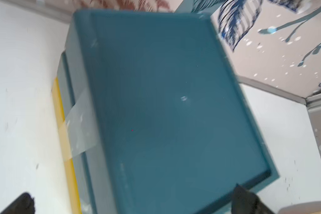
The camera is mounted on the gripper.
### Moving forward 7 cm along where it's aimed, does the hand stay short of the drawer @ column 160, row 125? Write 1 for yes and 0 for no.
1

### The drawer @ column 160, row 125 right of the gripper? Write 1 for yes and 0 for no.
1

